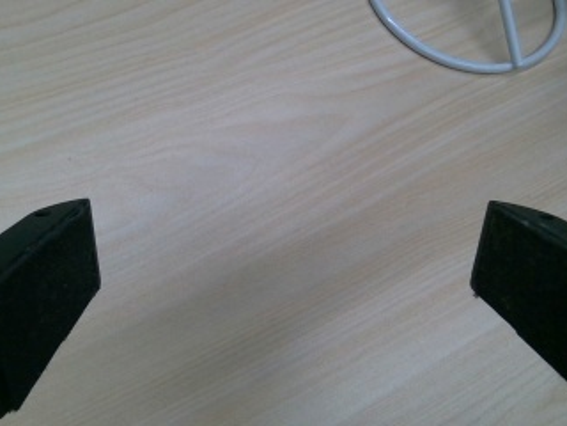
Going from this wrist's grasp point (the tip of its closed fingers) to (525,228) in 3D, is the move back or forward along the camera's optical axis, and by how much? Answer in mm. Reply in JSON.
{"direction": "back", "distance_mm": 32}

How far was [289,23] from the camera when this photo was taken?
23.4 centimetres

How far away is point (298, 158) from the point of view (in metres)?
0.205

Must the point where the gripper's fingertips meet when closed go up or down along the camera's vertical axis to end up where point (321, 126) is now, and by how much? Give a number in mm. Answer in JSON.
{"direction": "up", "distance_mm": 54}

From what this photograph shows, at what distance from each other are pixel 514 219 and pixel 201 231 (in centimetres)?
13.4

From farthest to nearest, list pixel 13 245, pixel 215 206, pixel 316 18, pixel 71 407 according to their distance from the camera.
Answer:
pixel 316 18 > pixel 215 206 > pixel 71 407 > pixel 13 245

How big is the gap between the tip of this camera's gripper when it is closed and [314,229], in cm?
8.1

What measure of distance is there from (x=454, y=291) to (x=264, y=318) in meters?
0.095

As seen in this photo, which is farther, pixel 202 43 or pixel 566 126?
pixel 566 126

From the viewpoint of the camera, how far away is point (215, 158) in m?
0.197

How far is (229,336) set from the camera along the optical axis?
0.170 m

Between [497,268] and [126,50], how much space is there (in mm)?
209

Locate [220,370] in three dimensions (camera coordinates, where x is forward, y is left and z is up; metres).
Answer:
(0.165, 0.028, -0.068)

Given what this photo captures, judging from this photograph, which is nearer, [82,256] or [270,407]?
[82,256]

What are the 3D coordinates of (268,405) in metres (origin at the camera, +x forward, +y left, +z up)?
(0.164, 0.007, -0.083)

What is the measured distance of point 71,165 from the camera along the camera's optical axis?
183 millimetres

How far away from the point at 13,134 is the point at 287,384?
181 mm

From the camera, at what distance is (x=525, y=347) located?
191 mm

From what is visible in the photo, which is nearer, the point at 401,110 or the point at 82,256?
the point at 82,256

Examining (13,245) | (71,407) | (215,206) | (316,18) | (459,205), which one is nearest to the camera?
(13,245)

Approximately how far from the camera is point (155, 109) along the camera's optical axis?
0.658 ft

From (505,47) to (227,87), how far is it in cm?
18.3

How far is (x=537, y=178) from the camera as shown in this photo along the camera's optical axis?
22.5 cm

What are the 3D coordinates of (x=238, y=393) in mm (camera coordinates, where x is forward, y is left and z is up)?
(164, 20, -77)

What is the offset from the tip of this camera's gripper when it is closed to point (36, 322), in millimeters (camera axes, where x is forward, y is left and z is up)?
(-46, 48, -13)

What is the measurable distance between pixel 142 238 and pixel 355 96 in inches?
5.56

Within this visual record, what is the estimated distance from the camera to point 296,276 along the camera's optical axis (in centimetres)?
18.4
